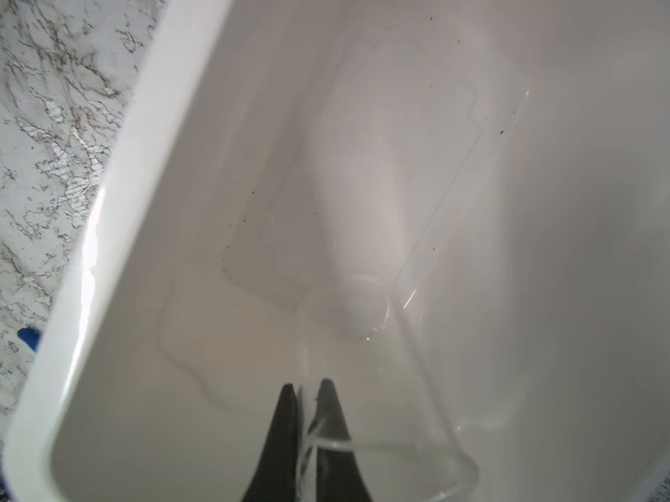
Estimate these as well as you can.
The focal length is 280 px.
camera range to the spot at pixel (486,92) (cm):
25.4
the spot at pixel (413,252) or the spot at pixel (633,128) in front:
spot at pixel (633,128)
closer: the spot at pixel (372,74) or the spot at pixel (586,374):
spot at pixel (586,374)
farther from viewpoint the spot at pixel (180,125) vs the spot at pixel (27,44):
spot at pixel (27,44)
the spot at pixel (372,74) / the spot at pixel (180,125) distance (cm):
20.7
